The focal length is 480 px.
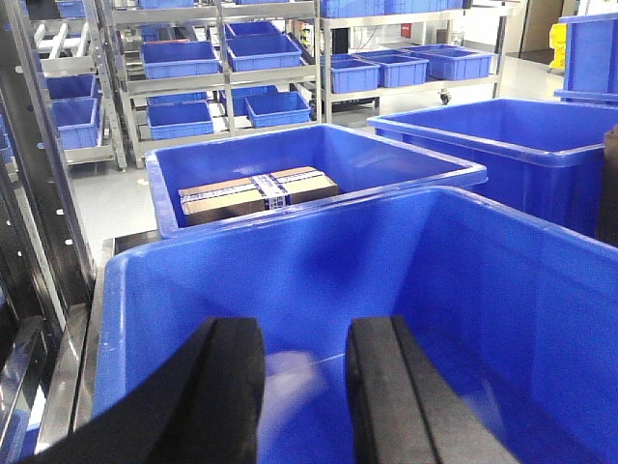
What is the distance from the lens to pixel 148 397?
0.08m

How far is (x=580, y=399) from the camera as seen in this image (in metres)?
0.33

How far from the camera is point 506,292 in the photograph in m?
0.39

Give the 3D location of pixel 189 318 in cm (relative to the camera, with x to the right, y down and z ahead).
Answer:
(-8.8, 9.3, 41.2)

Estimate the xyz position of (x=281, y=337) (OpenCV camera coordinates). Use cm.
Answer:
(-1.1, 12.4, 46.6)

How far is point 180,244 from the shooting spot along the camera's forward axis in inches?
15.55

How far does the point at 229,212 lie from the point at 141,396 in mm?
639

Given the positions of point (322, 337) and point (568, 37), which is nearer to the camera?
point (322, 337)

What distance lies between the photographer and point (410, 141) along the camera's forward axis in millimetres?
796

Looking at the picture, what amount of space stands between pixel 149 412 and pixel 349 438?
13.89 inches

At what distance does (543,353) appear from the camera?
0.36 metres

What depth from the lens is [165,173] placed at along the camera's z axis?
836 millimetres

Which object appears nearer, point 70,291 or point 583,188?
point 583,188

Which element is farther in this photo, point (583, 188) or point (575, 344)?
point (583, 188)

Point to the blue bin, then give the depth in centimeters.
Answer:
(386, 257), 48.0 centimeters

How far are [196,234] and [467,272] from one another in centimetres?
24.3

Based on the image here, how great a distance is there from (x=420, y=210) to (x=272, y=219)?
0.15 metres

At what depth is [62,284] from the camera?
700 mm
